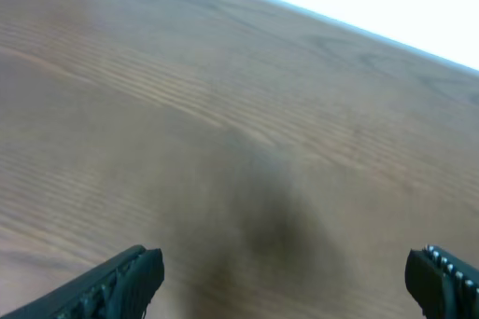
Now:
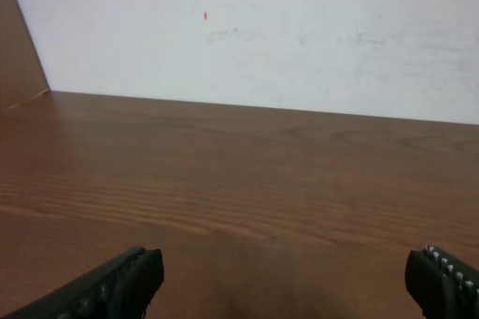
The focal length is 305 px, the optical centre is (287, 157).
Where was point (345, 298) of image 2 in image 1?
[329, 210]
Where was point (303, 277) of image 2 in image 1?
[299, 186]
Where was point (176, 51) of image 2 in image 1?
out of view
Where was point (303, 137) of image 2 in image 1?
[329, 51]
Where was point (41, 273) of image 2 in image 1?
[77, 131]
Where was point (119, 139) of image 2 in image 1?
[143, 8]
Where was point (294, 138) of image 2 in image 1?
[319, 50]
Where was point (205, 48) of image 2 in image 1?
out of view
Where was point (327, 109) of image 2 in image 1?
[360, 24]
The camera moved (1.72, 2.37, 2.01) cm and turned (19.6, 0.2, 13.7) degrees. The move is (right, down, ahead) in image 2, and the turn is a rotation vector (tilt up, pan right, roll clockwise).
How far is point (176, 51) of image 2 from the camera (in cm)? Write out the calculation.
Same point in image 1: out of view, so can't triangulate
Depth by eye ≈ 57.8 cm
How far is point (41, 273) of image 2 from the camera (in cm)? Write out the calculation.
Same point in image 1: (77, 131)
Lens distortion: small
Without the rotation = (77, 131) rotated by (-19.6, -0.2, -13.7) degrees = (76, 291)
Parallax in x = 76 - 41 = 35 px
Pixels from centre = 76 - 287 = -211 px
Depth = (focal length * move right - pixels from centre * move ahead) / parallax = (305 * 1.72 - (-211) * 2.01) / 35 = (524.6 - (-424.11)) / 35 = 948.71 / 35 = 27.1 cm
